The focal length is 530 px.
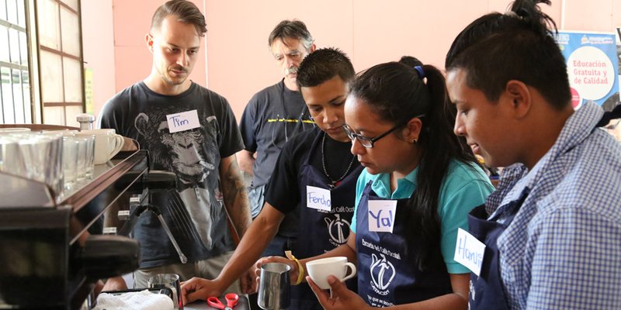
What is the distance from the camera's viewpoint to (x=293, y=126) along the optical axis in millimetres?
2992

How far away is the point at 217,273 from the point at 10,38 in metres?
1.25

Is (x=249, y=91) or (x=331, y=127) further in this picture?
(x=249, y=91)

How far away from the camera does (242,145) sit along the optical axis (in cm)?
252

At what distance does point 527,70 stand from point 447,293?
0.68 meters

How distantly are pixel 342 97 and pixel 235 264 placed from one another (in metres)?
0.69

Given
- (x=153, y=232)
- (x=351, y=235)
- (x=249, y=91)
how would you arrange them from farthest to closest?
1. (x=249, y=91)
2. (x=153, y=232)
3. (x=351, y=235)

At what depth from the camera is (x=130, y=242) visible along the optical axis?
2.44 feet

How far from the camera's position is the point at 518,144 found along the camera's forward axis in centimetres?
96

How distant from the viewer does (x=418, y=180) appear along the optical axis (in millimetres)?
1410

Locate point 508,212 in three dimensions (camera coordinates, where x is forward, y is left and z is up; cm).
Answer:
(101, -38, -11)

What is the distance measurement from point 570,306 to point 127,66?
4.05 m

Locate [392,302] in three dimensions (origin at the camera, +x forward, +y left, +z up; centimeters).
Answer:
(143, -22, -40)

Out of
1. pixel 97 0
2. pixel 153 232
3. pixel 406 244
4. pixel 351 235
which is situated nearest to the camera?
pixel 406 244

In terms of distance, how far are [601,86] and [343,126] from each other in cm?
439

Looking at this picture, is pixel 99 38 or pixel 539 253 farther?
pixel 99 38

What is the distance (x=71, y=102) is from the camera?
2889 millimetres

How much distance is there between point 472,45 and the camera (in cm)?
101

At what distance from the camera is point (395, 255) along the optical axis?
4.66ft

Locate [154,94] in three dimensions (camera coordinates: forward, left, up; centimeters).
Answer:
(227, 67, 26)

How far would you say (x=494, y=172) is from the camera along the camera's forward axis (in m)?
2.16

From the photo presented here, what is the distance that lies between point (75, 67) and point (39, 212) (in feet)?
8.50

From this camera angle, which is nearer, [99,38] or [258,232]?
[258,232]
